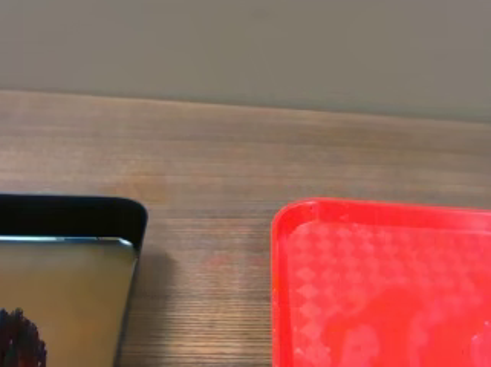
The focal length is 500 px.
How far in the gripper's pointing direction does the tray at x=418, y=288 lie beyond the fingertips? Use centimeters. 21.8
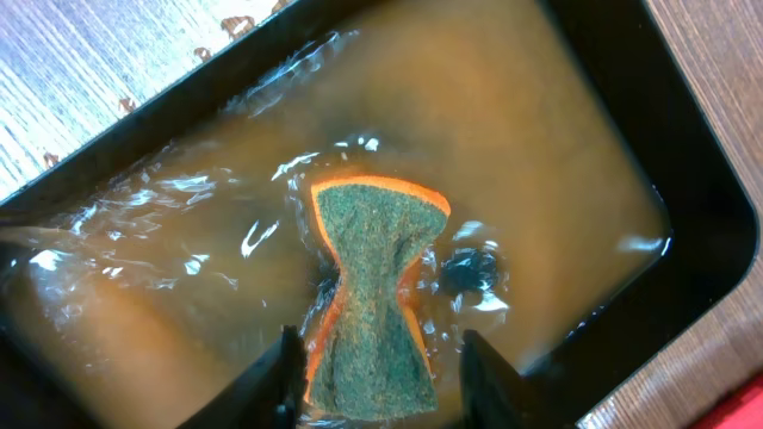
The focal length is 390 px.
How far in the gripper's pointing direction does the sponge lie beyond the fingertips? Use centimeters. 5.6
